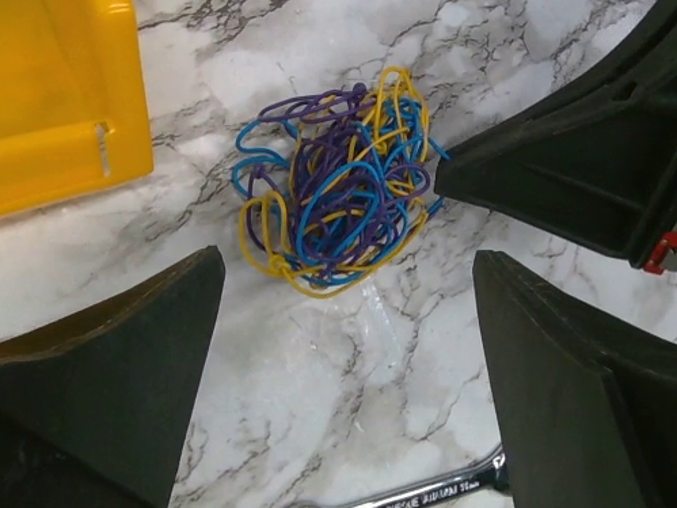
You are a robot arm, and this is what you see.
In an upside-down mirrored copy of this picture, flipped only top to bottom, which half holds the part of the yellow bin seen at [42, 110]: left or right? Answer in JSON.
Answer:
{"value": "left"}
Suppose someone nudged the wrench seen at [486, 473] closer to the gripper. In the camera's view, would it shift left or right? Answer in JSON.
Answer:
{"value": "left"}
